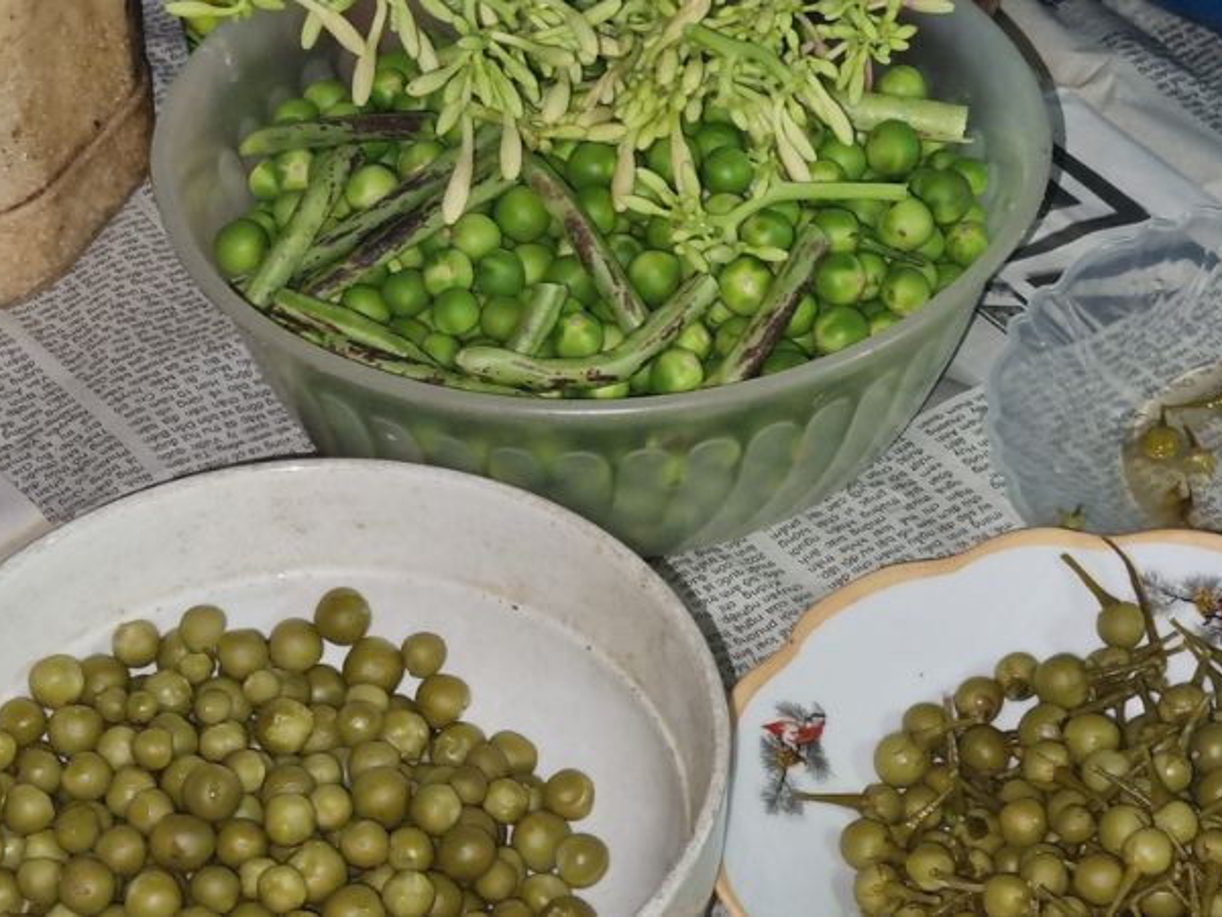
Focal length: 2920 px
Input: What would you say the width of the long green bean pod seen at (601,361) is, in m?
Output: 0.007 m.
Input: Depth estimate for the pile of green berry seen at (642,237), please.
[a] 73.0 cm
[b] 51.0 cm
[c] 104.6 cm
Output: a
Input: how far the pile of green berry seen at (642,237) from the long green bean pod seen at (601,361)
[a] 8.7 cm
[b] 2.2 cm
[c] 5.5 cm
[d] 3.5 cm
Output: c
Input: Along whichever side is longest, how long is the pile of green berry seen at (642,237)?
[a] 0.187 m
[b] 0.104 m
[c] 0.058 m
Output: a
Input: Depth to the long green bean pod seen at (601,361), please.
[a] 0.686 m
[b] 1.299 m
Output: a
